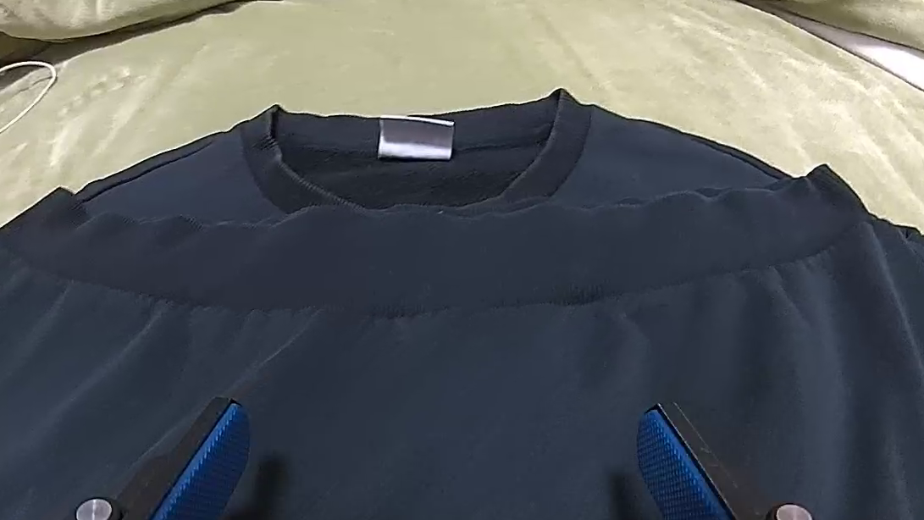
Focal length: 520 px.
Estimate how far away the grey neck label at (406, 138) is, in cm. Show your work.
Real size ≈ 3.8 cm
Opposite edges: (378, 137), (453, 141)
Size in the image = √((453 − 378)² + (141 − 137)²) = 75 px
Distance = focal length × real size ÷ size in the image = 520 × 3.8 ÷ 75 = 26.3 cm
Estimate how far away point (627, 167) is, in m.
0.246
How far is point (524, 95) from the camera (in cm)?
30.1
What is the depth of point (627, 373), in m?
0.164
